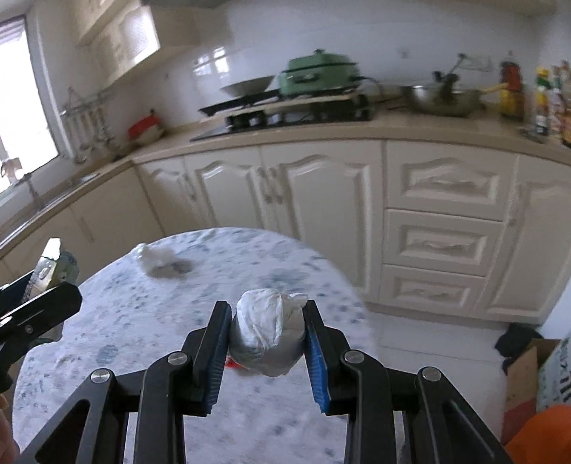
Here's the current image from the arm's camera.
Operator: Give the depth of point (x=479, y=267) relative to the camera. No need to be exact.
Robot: 71 cm from the camera.
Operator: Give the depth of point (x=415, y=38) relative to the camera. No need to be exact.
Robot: 80 cm from the camera.
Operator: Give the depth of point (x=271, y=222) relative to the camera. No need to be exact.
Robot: 101 cm from the camera.
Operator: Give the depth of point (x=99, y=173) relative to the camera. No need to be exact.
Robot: 113 cm from the camera.
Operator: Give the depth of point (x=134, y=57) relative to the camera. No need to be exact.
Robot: 108 cm from the camera.
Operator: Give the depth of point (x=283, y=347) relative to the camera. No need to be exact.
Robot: 10 cm from the camera.
